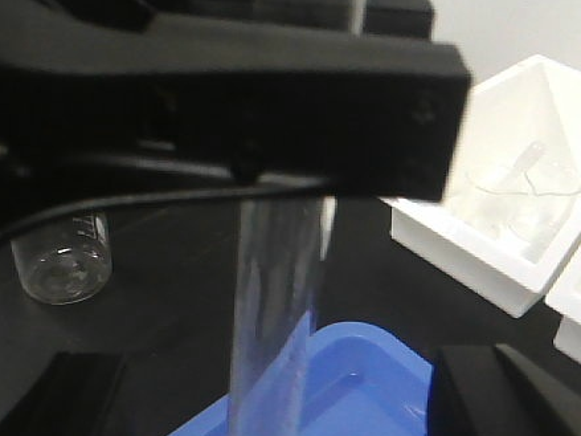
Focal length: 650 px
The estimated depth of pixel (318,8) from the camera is 9.4 centimetres.
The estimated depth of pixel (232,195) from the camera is 8.6 centimetres.
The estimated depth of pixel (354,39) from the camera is 8.0 centimetres.
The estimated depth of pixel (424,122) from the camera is 8.0 centimetres.
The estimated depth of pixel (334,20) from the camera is 9.4 centimetres.
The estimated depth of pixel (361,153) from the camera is 8.1 centimetres.
